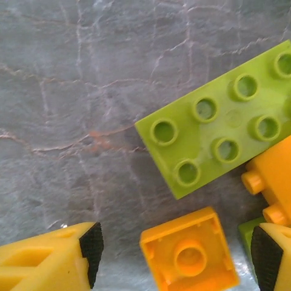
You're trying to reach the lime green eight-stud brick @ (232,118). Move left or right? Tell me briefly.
That's right.
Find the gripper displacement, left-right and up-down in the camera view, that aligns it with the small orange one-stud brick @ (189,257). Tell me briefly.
Adjust 0.5 centimeters to the right and 1.0 centimeters down.
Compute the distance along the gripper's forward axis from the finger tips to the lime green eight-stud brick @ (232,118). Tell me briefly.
1.1 centimeters along the approach axis.
